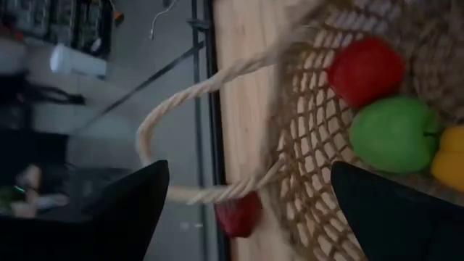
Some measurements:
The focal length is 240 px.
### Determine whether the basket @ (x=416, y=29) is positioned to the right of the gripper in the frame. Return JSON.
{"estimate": true}

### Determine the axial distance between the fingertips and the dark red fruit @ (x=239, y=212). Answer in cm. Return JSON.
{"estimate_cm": 21.7}

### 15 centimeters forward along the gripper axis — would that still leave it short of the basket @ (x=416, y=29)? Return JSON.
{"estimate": true}

